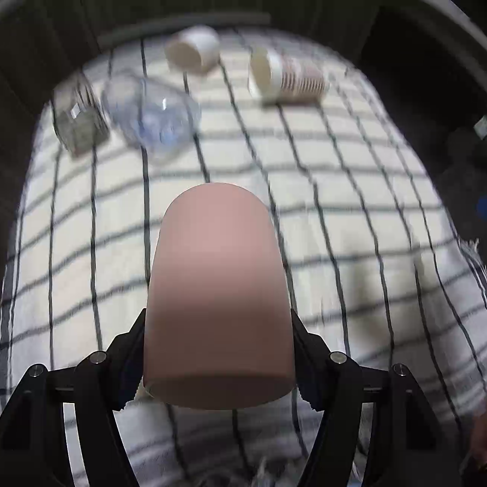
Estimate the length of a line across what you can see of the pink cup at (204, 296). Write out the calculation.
Actual span ≈ 6.0 cm
Opposite edges: (148, 296), (288, 296)
Apparent span = 288 - 148 = 140 px
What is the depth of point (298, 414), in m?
0.166
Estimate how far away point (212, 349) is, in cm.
6.9
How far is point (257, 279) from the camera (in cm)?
8.8
